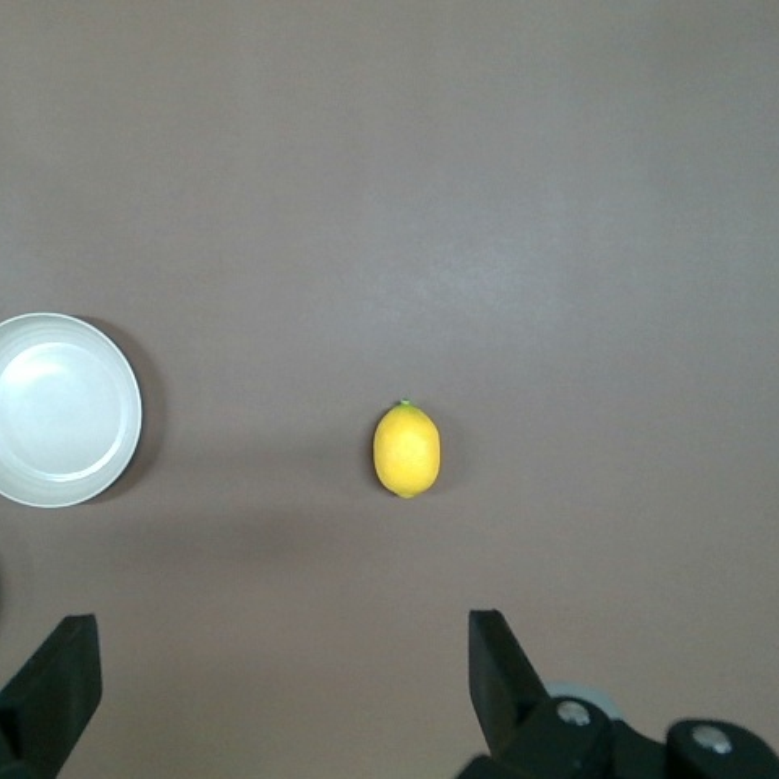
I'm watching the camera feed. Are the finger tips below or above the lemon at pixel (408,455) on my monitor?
Below.
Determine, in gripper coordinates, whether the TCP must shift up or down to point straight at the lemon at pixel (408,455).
Down.
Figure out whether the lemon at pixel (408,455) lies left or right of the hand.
Right.
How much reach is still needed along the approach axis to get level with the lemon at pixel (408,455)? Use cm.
40.8 centimeters.
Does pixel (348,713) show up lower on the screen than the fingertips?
Yes.
